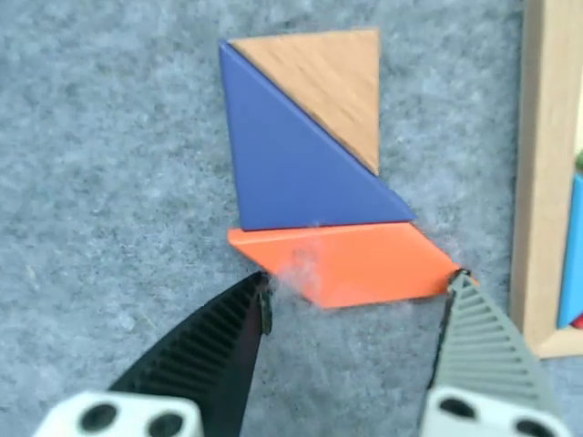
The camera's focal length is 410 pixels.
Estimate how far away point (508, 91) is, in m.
0.103
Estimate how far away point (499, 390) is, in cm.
7.6
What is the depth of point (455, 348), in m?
0.088
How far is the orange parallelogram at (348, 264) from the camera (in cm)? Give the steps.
Actual size ≈ 5.1 cm
Endpoints: (265, 268), (452, 261)
Size in pixels = √((452 − 265)² + (268 − 261)²) = 187 px
Distance = focal length × actual size / size in pixels = 410 × 5.1 / 187 = 11.2 cm
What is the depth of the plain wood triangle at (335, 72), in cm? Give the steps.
Actual size ≈ 2.4 cm
Endpoints: (303, 108), (375, 29)
Size in pixels = √((375 − 303)² + (108 − 29)²) = 107 px
Distance = focal length × actual size / size in pixels = 410 × 2.4 / 107 = 9.2 cm
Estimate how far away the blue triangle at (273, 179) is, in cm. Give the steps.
Actual size ≈ 3.2 cm
Endpoints: (240, 217), (320, 127)
Size in pixels = √((320 − 240)² + (217 − 127)²) = 120 px
Distance = focal length × actual size / size in pixels = 410 × 3.2 / 120 = 10.9 cm
